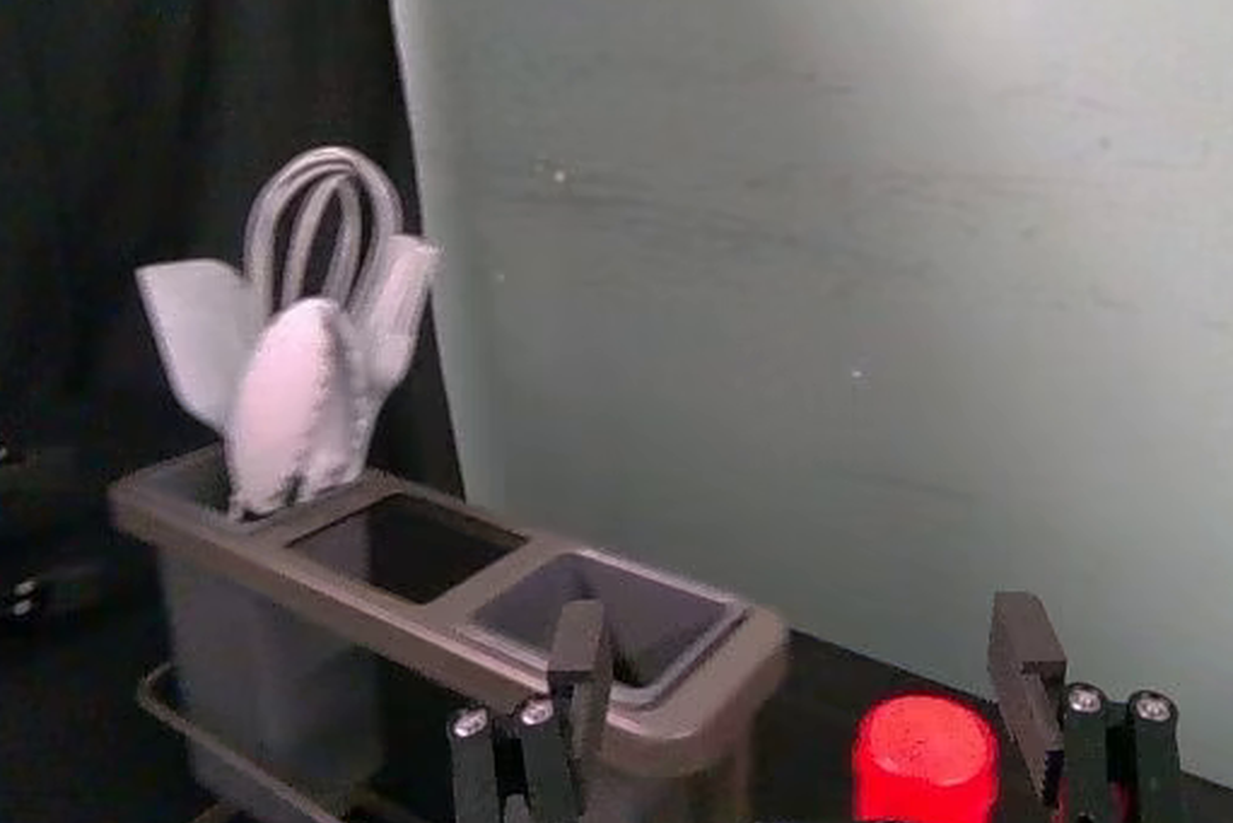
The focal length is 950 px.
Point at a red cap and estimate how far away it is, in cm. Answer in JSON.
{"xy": [925, 756], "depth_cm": 21.2}
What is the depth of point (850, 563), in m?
0.844
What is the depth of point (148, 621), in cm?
50.0
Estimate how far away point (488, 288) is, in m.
1.004
